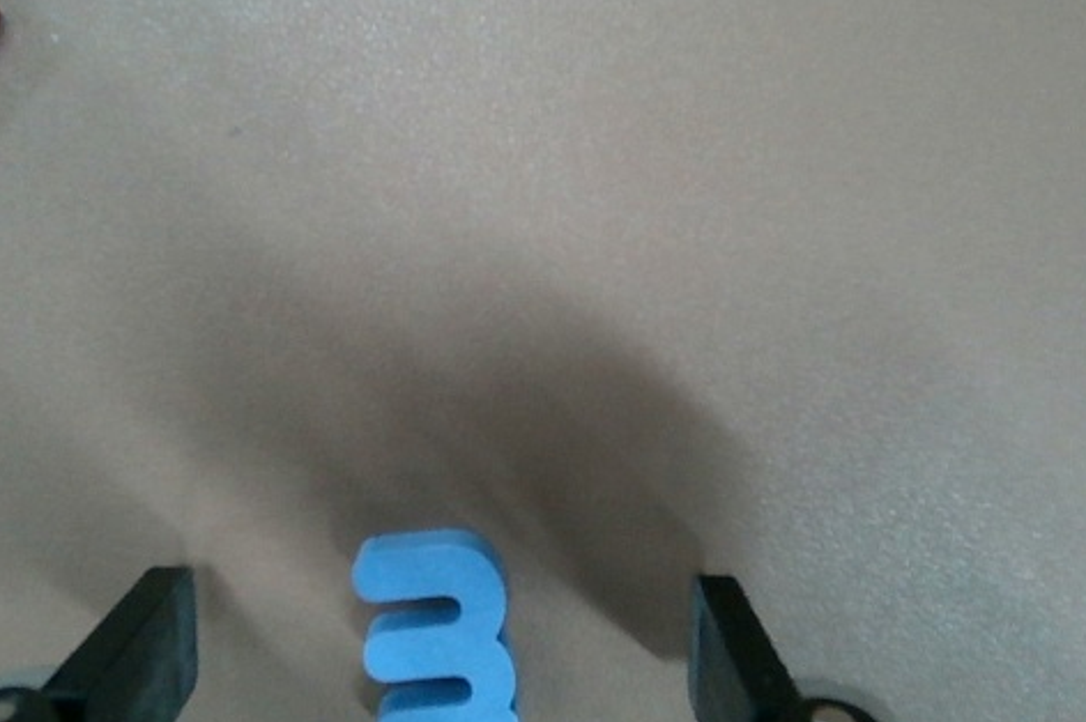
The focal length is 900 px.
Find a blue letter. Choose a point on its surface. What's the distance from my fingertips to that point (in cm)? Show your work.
Where the fingertips would meet: at (443, 620), depth ≈ 16.4 cm
Blue letter: at (440, 649), depth ≈ 14.5 cm
Forward = object depth − fingertip depth = 14.5 − 16.4 = -1.9 cm
Right of the fingertips ≈ 0.1 cm
Down from the fingertips ≈ -0.2 cm
Total distance = √(forward² + right² + down²) = √((-1.9)² + 0.1² + (-0.2)²) = 1.9 cm
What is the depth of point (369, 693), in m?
0.154
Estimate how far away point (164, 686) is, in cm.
14.0
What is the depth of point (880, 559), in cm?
15.2
